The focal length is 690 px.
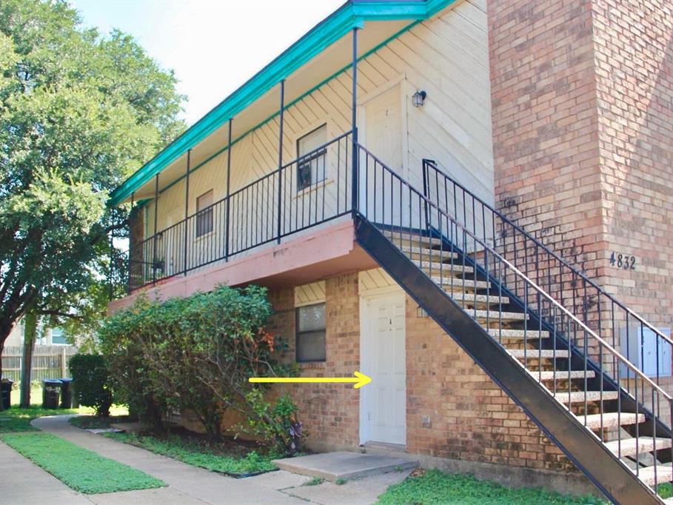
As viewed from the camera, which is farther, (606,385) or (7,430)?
(7,430)

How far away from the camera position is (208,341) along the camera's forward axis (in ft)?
30.0

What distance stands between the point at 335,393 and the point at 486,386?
2792mm

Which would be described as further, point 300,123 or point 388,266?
point 300,123

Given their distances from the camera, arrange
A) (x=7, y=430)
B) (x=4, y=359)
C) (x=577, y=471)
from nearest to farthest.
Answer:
1. (x=577, y=471)
2. (x=7, y=430)
3. (x=4, y=359)

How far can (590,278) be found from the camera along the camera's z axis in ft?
22.0

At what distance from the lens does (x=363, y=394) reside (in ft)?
29.9

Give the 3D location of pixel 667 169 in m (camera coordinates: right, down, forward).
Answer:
(3.64, -0.92, 7.60)

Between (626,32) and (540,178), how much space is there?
184 centimetres

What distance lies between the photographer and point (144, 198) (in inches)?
677

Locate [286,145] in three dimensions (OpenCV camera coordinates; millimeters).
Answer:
(-855, -1843, 11854)

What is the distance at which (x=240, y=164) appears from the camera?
13378 mm

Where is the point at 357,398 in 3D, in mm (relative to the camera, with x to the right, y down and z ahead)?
(275, 1931, 9143)

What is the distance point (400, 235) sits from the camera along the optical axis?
718 cm

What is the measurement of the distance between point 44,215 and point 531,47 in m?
9.59

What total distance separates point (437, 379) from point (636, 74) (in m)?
3.98

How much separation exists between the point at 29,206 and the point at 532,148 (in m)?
9.45

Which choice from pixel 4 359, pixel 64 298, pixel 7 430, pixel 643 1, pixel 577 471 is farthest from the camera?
pixel 4 359

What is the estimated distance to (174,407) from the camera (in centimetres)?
1104

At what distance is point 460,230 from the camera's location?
8.30m

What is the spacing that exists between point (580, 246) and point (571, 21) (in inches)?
94.0

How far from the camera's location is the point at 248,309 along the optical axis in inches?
359

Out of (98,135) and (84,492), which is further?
(98,135)
